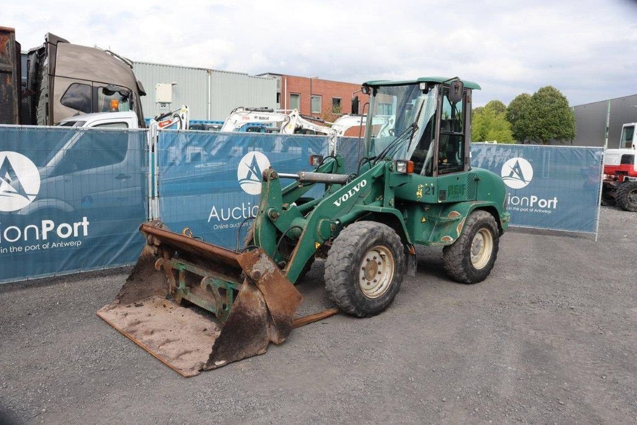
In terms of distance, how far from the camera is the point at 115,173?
7.28m

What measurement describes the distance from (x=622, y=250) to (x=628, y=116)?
27.1m

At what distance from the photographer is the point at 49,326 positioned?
535cm

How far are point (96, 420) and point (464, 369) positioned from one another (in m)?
2.97

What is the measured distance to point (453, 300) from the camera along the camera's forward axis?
6543 mm

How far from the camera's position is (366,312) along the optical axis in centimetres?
562

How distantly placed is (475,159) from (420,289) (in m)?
6.05

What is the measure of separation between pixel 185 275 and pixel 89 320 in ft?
3.58

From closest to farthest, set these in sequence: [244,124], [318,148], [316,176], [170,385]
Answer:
[170,385] < [316,176] < [318,148] < [244,124]

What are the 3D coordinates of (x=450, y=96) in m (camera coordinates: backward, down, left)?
(-6.14, -1.36, -1.54)

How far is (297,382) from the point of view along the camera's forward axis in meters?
4.28

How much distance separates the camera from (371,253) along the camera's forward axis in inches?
224

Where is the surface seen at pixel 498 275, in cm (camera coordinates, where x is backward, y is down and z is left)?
(-791, 95, -272)

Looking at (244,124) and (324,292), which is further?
(244,124)

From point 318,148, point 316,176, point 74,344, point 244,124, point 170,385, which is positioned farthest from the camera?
point 244,124

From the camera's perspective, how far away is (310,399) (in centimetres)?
401

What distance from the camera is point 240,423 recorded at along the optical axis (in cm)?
367

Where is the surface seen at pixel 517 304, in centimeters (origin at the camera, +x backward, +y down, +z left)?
(-648, 114, -246)

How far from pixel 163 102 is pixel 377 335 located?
14.2 metres

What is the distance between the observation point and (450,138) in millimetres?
6988

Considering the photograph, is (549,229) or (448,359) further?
(549,229)

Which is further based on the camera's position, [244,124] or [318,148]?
[244,124]

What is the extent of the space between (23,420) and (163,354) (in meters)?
1.19
